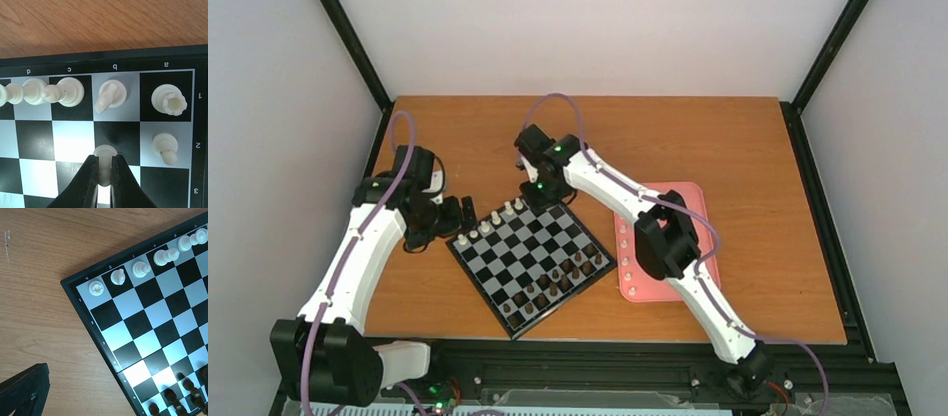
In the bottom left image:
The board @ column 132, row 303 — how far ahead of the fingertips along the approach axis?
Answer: 5.3 inches
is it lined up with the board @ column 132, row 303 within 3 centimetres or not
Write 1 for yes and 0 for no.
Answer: 1
